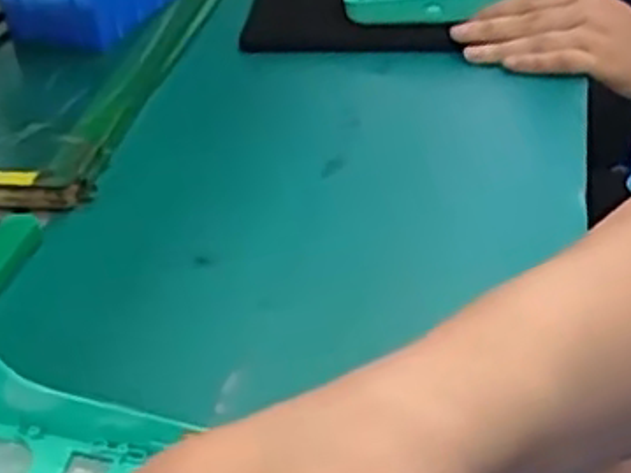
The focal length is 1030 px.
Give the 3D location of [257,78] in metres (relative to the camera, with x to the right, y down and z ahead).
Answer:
(-0.041, -0.111, 0.728)

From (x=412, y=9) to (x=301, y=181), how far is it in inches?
7.91

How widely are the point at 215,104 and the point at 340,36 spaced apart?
142 millimetres

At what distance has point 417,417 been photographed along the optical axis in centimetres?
22.3

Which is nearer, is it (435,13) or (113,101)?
(113,101)

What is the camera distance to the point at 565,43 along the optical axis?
70.9cm

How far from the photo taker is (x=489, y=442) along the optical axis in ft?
0.74

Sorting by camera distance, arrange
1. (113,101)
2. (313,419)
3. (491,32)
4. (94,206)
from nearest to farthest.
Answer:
(313,419), (94,206), (113,101), (491,32)

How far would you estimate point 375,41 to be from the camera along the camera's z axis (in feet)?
2.51

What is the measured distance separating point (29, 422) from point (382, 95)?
39.2 cm

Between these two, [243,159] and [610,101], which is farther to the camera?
[610,101]

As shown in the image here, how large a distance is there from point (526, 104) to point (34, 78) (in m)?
0.34

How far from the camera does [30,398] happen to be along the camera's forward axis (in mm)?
374

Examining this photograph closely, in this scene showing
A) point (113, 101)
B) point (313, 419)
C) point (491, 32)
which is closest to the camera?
point (313, 419)

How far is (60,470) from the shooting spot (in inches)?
14.15

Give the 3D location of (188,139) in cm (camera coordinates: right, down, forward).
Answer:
(-8.1, -6.1, 65.4)

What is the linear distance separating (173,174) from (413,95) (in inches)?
7.12

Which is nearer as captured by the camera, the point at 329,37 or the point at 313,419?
the point at 313,419

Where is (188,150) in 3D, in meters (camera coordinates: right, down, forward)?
(-0.079, -0.054, 0.646)

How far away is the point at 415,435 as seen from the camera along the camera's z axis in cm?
21.9

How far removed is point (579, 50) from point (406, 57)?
118 millimetres

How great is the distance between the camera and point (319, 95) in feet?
2.30

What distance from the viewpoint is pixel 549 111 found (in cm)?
68.0
